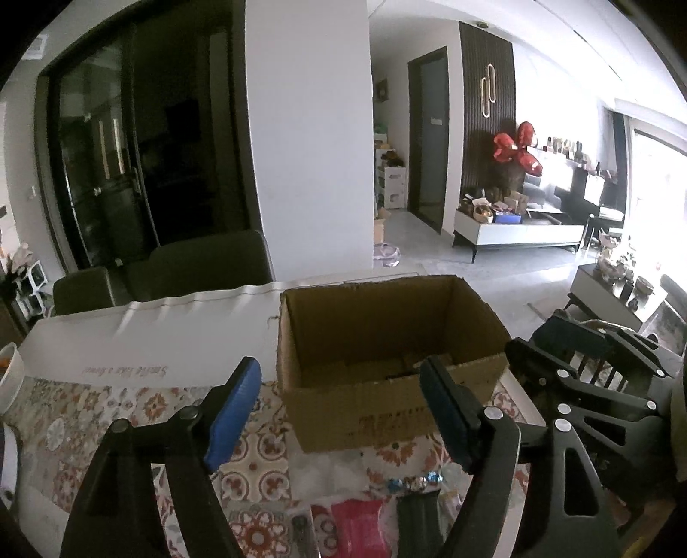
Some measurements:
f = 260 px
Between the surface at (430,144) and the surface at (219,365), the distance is 3.2m.
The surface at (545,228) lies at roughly 2.1m from the camera.
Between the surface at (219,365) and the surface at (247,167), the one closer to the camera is the surface at (219,365).
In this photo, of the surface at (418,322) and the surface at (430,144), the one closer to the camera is the surface at (418,322).
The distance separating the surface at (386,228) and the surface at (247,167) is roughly 2.1m.
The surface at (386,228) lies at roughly 2.9m from the camera.
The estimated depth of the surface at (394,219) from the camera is 3.1m.
